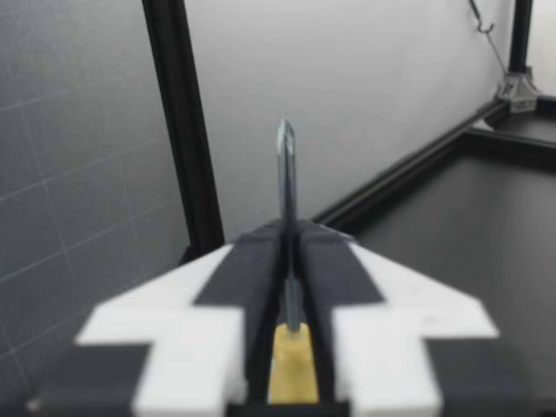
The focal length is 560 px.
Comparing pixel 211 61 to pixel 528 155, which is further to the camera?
pixel 528 155

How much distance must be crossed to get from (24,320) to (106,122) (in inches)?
5.96

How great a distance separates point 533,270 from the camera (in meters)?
0.443

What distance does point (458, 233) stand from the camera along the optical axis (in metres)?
0.505

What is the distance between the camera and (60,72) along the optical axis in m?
0.358

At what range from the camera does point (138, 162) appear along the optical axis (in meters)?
0.417

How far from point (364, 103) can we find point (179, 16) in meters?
0.254

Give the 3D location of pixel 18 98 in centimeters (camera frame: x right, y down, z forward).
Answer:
(-17.3, -6.7, 34.6)

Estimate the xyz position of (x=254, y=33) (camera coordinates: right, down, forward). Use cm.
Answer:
(-3.1, -13.4, 43.0)

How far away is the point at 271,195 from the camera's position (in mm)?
495

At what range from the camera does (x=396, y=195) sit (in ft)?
1.921

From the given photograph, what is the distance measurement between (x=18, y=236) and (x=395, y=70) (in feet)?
1.290

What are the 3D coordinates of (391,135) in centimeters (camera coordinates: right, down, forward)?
(10.5, -7.6, 60.5)

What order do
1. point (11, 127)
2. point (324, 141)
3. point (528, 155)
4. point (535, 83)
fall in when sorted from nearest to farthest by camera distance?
point (11, 127), point (324, 141), point (528, 155), point (535, 83)

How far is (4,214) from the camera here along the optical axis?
360mm

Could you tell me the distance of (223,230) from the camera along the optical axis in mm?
464

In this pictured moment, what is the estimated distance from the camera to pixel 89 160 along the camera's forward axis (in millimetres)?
389

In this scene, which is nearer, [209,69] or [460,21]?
[209,69]

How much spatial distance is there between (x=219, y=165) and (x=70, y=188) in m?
0.114

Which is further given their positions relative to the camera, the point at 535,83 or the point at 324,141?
the point at 535,83

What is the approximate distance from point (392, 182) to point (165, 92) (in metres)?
0.294

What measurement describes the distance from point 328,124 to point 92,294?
0.842 feet

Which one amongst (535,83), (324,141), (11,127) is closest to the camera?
(11,127)
